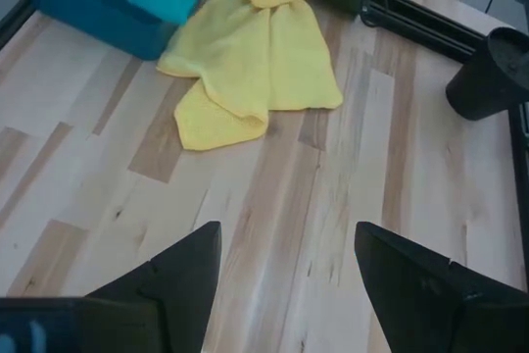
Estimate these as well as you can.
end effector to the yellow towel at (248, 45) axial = 37.9 centimeters.
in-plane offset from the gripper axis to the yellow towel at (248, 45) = Left by 2.6 centimeters, up by 7.4 centimeters.
